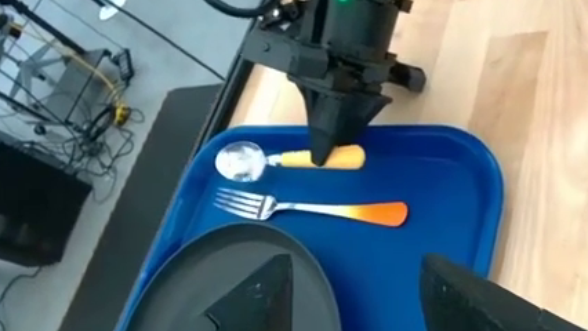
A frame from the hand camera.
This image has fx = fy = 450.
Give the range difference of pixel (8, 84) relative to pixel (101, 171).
About 0.90 m.

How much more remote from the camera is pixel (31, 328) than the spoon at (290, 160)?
About 1.95 m.

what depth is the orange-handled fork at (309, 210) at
About 0.43 m.

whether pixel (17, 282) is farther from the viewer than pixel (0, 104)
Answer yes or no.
No.

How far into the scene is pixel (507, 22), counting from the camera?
About 0.41 m.

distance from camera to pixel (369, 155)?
About 0.43 m.

